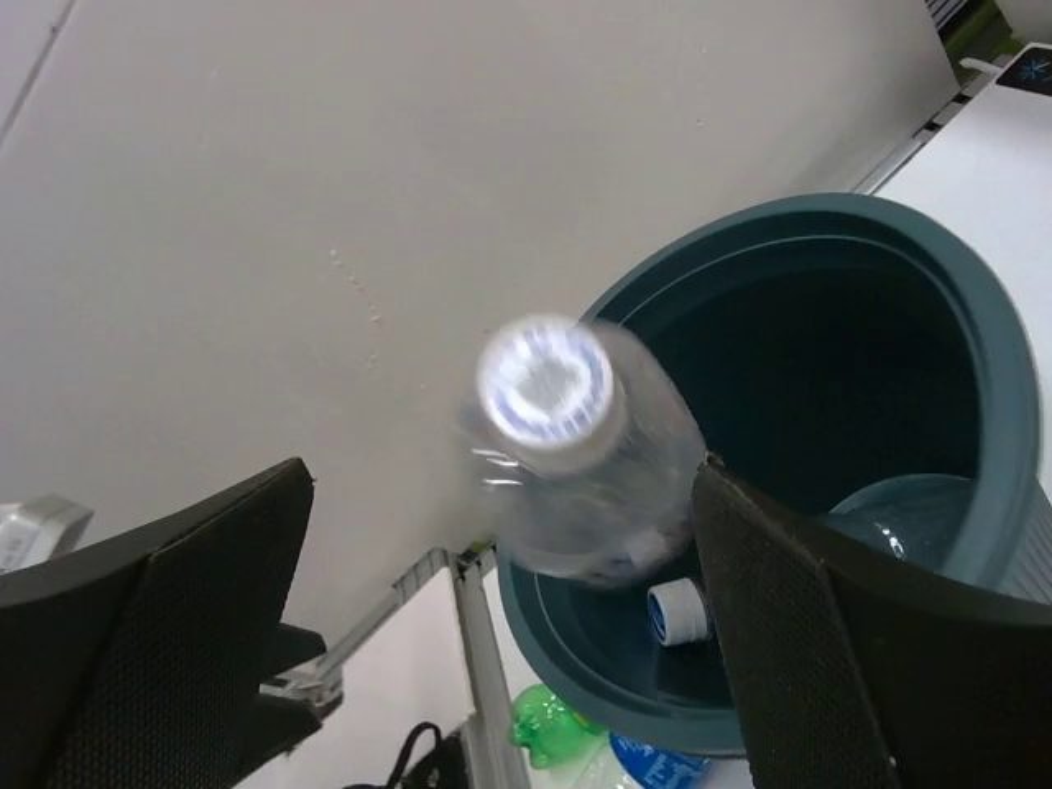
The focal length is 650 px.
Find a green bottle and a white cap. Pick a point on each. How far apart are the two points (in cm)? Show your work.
Green bottle: at (549, 730), depth ≈ 50.0 cm
White cap: at (678, 609), depth ≈ 29.2 cm
Gap across the image ≈ 16.9 cm
Depth gap = 50.0 - 29.2 = 20.8 cm
Total distance = sqrt(gap across the image^2 + depth gap^2) = sqrt(16.9^2 + 20.8^2) = 26.8 cm
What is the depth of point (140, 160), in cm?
45.8
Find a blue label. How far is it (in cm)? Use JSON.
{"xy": [641, 765], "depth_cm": 41.5}
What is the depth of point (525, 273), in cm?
60.1
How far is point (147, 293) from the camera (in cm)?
51.8
